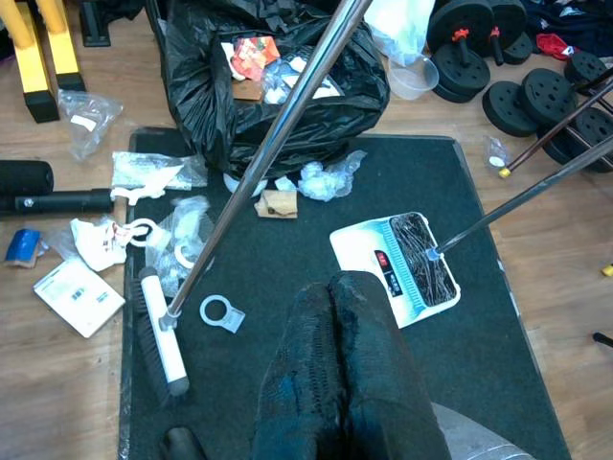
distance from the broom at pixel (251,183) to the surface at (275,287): 0.44 meters.
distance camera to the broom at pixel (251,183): 0.40 meters.
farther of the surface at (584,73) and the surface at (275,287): The surface at (584,73).
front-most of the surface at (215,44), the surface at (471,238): The surface at (215,44).
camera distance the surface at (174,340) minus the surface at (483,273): -0.31 meters.
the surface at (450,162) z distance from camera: 1.09 meters.
